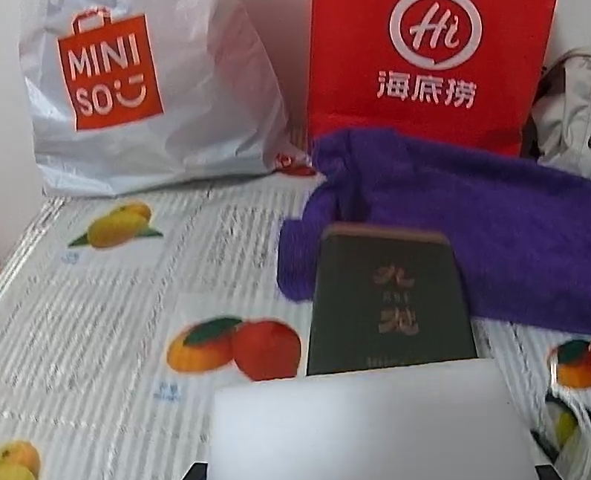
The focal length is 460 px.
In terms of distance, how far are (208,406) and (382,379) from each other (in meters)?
0.157

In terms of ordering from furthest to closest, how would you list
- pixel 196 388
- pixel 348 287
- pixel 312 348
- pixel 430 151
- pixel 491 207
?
pixel 430 151, pixel 491 207, pixel 196 388, pixel 348 287, pixel 312 348

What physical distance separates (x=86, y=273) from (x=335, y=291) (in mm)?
217

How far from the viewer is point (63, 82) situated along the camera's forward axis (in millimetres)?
346

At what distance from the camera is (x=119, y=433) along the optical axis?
22.4cm

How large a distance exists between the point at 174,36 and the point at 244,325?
0.734 feet

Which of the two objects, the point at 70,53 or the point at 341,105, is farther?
the point at 341,105

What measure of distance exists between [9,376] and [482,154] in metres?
0.458

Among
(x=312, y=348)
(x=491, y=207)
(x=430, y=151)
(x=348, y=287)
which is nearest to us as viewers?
(x=312, y=348)

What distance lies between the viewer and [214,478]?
9.6 centimetres

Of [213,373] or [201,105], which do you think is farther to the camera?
[201,105]

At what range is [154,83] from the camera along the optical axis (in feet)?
1.117

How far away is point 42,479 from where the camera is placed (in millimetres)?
197

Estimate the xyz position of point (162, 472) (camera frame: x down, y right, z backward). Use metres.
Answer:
(0.113, -0.072, -0.205)

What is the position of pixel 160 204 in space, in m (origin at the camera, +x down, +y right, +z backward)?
(-0.036, -0.125, -0.410)

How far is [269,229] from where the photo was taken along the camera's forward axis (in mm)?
375

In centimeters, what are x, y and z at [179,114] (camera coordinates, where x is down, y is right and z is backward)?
(-10.7, -9.8, -36.3)

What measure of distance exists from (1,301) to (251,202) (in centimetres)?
23.2

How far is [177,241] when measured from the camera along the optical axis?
36.3cm

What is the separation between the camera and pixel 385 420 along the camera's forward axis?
0.101 meters

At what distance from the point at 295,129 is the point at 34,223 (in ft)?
0.955

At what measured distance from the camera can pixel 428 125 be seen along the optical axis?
0.444 metres

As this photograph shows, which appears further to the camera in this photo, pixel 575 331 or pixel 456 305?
pixel 575 331
